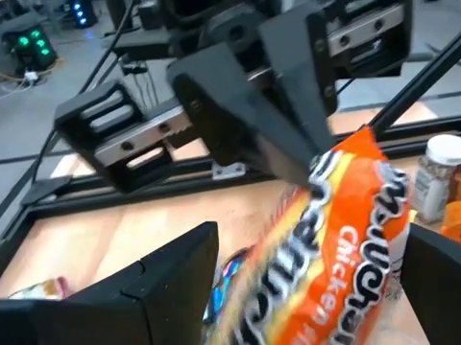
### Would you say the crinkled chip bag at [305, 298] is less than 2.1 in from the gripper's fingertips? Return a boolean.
True

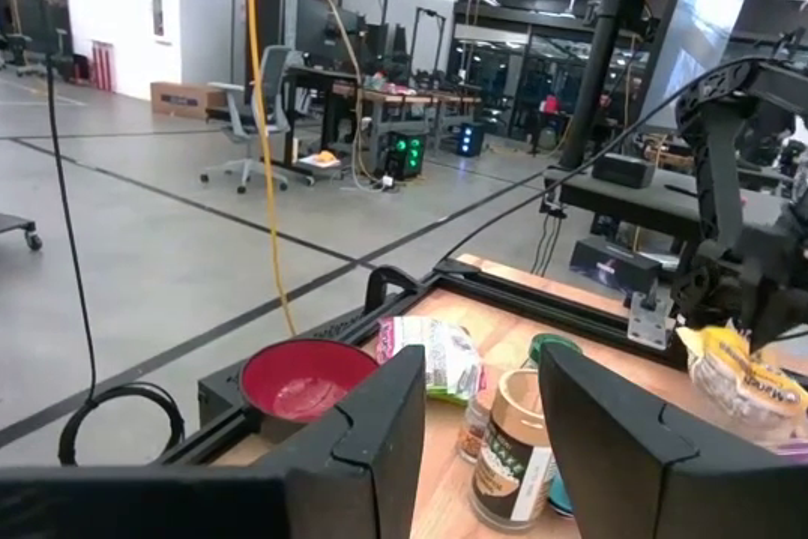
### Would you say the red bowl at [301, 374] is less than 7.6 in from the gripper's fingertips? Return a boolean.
False

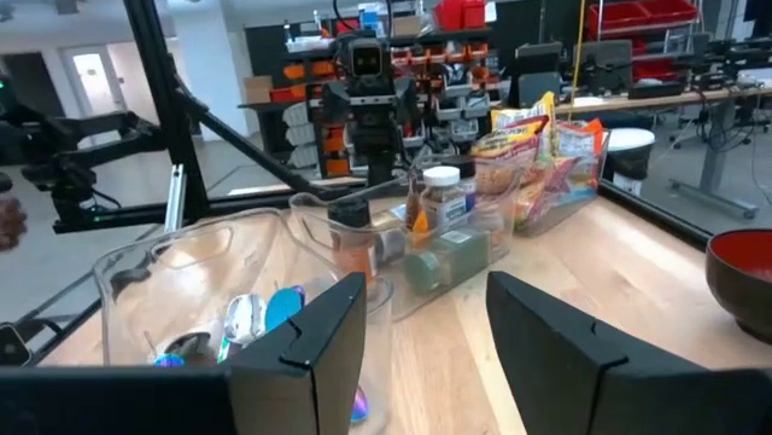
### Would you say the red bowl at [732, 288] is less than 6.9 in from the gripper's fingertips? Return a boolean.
False

